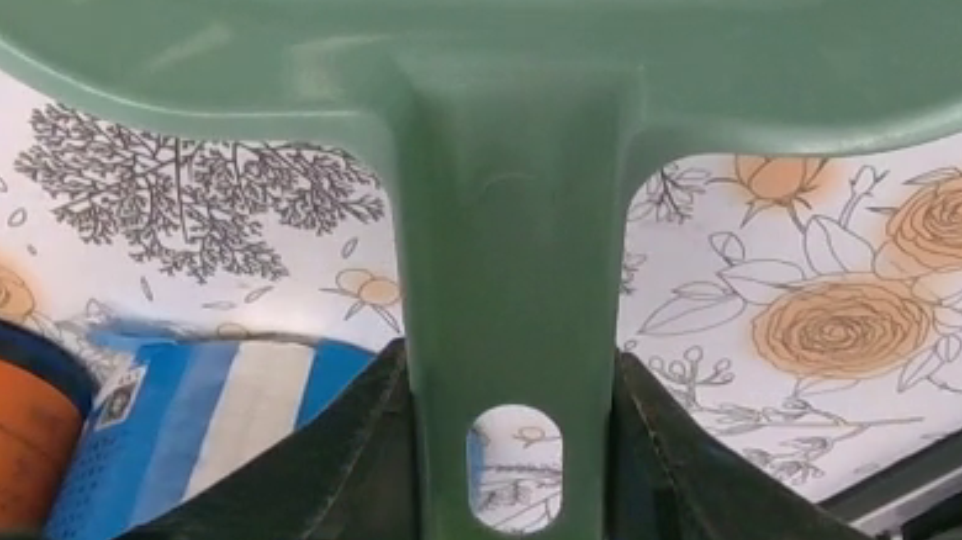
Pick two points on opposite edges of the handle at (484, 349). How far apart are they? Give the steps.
Real span ≈ 2.4 cm
Edges: (410, 346), (612, 355)
Span in pixels = sqrt((612 - 410)^2 + (355 - 346)^2) = 202 px
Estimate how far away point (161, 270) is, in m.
0.219
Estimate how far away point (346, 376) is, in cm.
23.2
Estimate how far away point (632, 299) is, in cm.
21.4
